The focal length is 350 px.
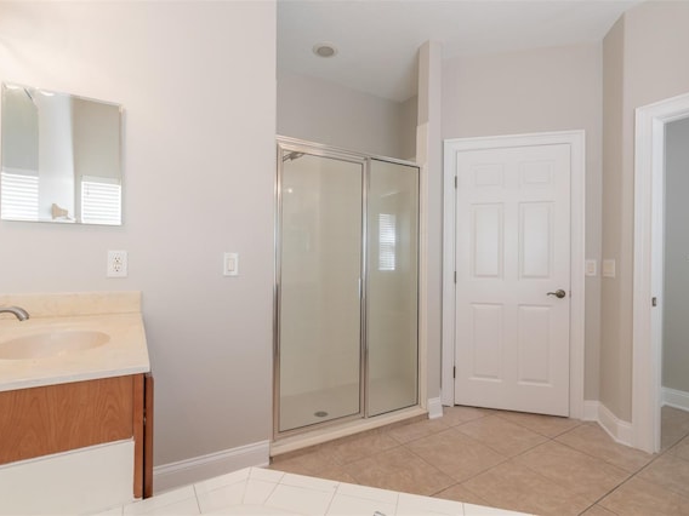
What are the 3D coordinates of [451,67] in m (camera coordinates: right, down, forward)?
(0.87, -1.55, 2.90)

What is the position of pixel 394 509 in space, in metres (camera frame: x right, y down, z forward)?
(0.08, 0.42, 0.60)

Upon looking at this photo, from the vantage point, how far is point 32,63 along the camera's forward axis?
1.50 meters

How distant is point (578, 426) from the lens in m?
2.52

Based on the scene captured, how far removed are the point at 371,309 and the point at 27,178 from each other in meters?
2.05

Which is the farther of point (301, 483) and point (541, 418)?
point (541, 418)

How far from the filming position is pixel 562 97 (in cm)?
270

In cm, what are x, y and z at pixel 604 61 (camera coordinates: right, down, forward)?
(189, -143, 260)

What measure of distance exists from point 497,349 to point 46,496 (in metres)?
2.77

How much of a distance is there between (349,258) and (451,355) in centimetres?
116

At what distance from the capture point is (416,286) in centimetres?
280

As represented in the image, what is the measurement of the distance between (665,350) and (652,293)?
1308 millimetres

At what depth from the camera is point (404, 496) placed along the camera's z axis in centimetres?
64

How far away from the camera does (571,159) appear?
2.66 m

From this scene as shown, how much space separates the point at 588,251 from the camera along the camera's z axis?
2628 mm

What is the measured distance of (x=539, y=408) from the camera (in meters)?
2.71

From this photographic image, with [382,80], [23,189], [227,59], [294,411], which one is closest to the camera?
[23,189]

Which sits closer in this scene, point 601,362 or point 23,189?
point 23,189

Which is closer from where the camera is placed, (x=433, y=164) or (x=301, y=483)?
(x=301, y=483)

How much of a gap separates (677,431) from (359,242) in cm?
257

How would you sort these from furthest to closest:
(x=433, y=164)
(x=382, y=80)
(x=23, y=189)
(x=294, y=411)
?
(x=382, y=80), (x=433, y=164), (x=294, y=411), (x=23, y=189)

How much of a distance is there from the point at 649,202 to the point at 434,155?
1385 mm

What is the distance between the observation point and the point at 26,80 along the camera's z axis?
149cm
